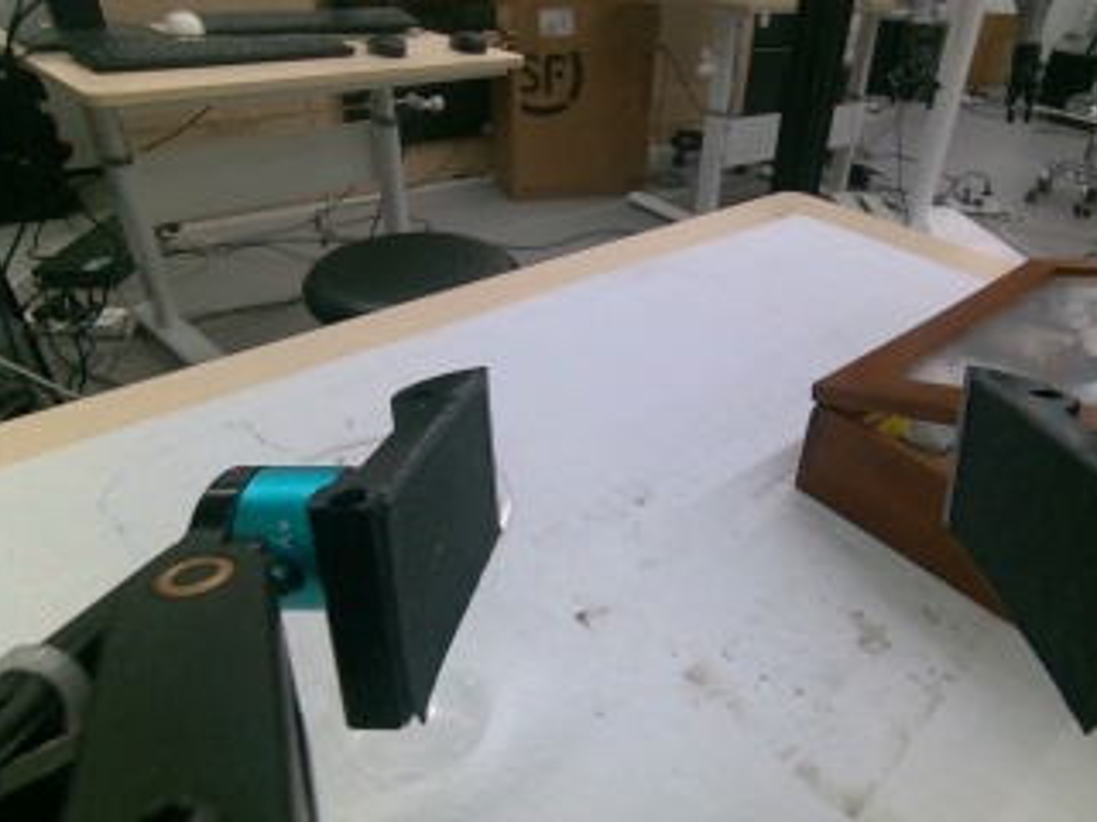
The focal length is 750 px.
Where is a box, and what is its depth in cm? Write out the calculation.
Location: (570, 107)
Edge pixels: (495, 99), (649, 99)
Size in pixels = 649 - 495 = 154 px
Real size ~ 53.3 cm
Depth = focal length * real size / size in pixels = 750 * 53.3 / 154 = 259.6 cm
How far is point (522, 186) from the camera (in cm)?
258.8
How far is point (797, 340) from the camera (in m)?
0.511
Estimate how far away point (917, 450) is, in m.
0.325
